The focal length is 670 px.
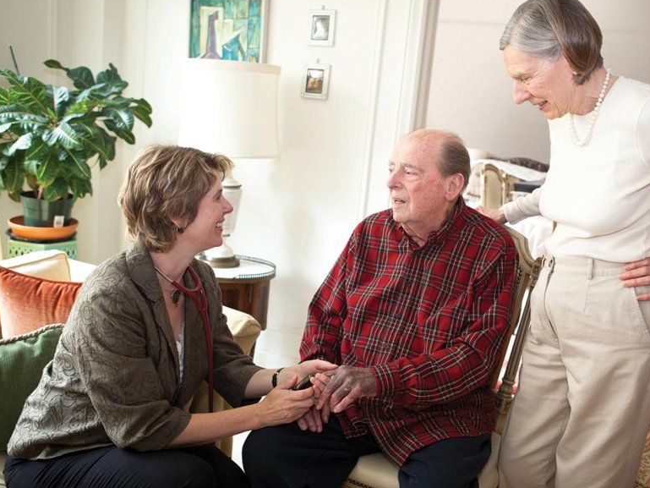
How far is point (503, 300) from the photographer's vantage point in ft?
5.58

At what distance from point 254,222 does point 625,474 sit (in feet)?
7.98

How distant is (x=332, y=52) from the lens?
3.21 metres

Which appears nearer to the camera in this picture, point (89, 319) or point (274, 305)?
point (89, 319)

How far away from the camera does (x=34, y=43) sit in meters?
3.88

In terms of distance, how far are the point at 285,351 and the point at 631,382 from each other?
234 cm

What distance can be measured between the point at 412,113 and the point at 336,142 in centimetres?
42

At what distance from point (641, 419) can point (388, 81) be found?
204 centimetres

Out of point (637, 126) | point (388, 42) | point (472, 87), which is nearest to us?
point (637, 126)

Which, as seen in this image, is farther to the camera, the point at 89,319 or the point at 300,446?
the point at 300,446

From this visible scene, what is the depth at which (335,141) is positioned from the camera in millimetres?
3289

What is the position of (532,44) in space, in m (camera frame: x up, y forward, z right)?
(0.43, 1.41, 0.45)

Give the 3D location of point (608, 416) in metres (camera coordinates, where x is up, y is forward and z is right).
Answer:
(-0.38, 1.47, 0.63)

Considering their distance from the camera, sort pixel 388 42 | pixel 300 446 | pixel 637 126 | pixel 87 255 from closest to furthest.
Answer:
pixel 637 126, pixel 300 446, pixel 388 42, pixel 87 255

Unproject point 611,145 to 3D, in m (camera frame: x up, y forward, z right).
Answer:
(0.21, 1.39, 0.61)

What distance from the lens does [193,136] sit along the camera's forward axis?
298 centimetres

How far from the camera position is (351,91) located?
3.20 metres

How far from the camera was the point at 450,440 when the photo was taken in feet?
5.31

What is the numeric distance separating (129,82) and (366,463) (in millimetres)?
2901

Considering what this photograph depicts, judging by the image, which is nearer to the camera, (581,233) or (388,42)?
(581,233)

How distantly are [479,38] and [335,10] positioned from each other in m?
3.97

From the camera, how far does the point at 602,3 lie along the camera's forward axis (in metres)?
6.11

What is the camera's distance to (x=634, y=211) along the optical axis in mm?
1393
